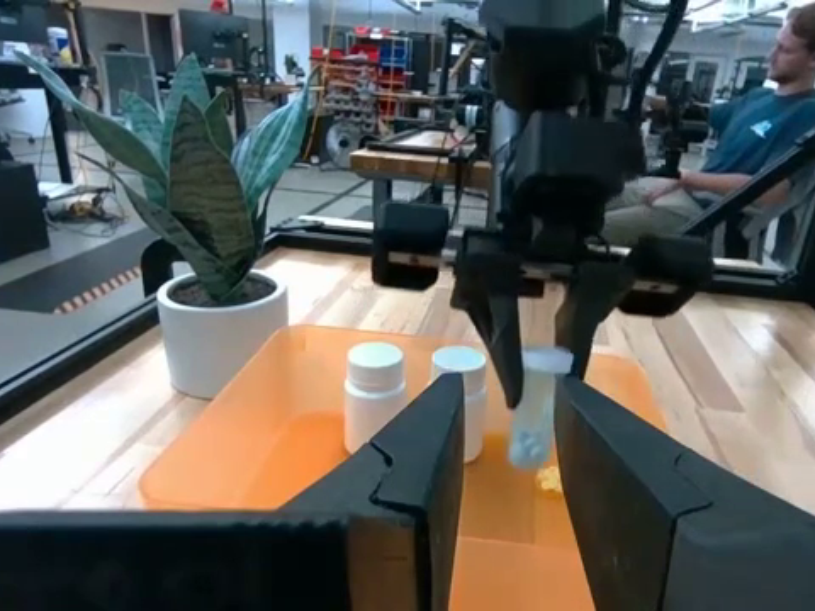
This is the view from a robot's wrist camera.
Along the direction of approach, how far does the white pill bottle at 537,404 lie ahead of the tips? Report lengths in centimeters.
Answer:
It's 15.3 centimeters.
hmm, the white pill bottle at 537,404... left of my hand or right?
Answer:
I'd say right.
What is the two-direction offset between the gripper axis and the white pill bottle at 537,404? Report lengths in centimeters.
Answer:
Move the gripper 2.6 centimeters to the right and 8.7 centimeters down.
